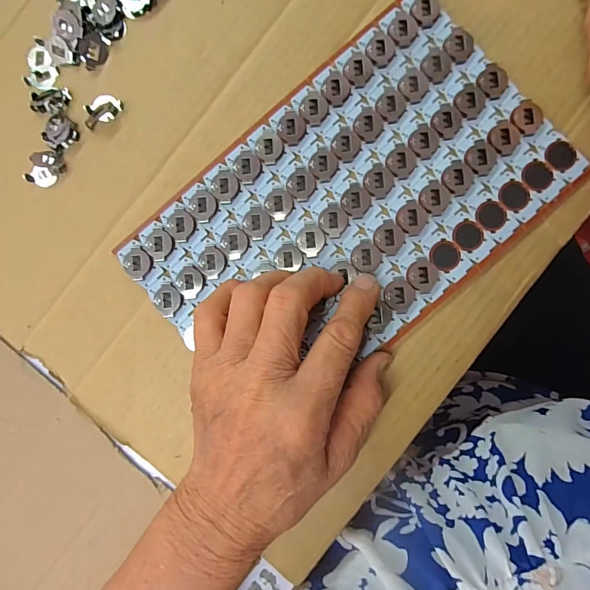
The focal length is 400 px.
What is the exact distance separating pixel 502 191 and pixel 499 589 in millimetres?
206

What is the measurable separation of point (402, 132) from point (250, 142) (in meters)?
0.093

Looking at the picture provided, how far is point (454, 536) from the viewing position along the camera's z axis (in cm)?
21.7

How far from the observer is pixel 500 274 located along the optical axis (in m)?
0.239

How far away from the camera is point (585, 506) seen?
0.216 meters

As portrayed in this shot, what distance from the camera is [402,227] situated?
238 millimetres

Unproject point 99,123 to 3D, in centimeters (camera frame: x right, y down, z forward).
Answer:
(-12.7, -11.2, 25.9)

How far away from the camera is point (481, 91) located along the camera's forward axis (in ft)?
0.776

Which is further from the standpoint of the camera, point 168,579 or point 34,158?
point 34,158

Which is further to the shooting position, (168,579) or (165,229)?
(165,229)

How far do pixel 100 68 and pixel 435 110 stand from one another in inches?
8.46

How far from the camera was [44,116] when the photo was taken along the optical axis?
258 mm

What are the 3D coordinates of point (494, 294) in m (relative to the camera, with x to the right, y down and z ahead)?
(0.119, 0.000, 0.239)

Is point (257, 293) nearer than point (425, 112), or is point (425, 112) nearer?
point (257, 293)

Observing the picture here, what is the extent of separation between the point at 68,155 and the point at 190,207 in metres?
0.091

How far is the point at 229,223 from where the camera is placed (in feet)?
0.808

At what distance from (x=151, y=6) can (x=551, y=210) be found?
0.281 m

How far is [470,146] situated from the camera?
9.44 inches

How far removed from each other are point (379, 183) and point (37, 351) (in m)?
0.239

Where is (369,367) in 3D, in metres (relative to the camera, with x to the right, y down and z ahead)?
(0.042, 0.041, 0.225)

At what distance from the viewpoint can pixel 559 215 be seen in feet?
0.777
